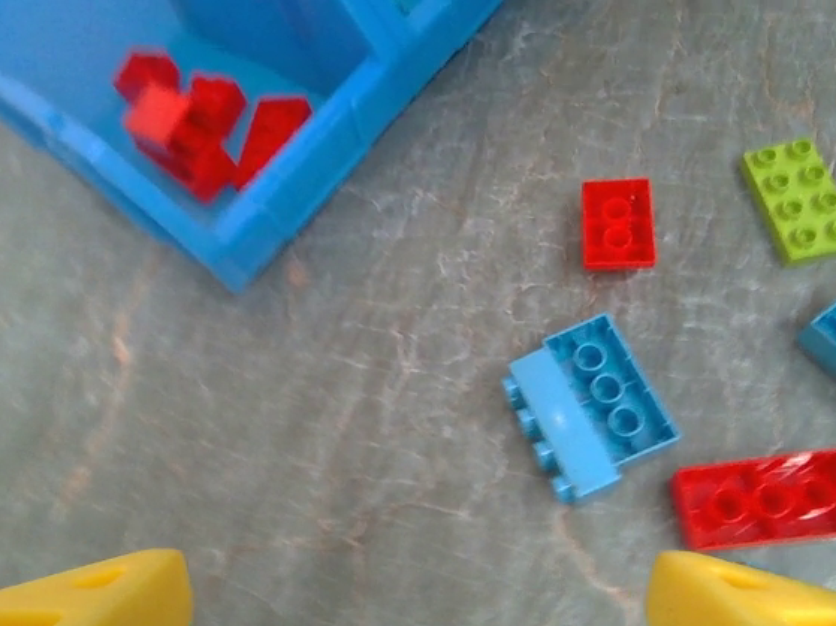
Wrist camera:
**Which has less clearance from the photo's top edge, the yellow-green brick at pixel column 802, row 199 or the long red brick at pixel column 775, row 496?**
The yellow-green brick

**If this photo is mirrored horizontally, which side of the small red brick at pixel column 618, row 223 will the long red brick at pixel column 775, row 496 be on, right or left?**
Left

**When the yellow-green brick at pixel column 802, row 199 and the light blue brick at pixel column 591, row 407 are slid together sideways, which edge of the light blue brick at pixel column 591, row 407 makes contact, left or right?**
Right

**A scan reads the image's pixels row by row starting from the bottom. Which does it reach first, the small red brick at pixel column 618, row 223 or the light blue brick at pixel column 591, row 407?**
The light blue brick

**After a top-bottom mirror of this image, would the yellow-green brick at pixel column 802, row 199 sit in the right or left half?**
Right

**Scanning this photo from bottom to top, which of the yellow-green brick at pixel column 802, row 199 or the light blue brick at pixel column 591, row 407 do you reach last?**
The yellow-green brick

